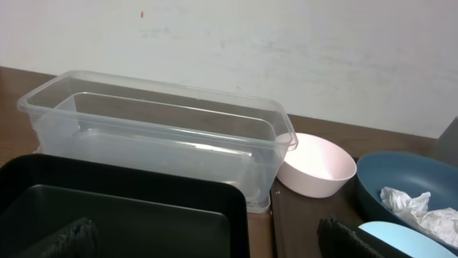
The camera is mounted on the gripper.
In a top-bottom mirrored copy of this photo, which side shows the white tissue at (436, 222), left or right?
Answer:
Right
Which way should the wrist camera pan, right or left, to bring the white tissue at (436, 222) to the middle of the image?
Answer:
Right
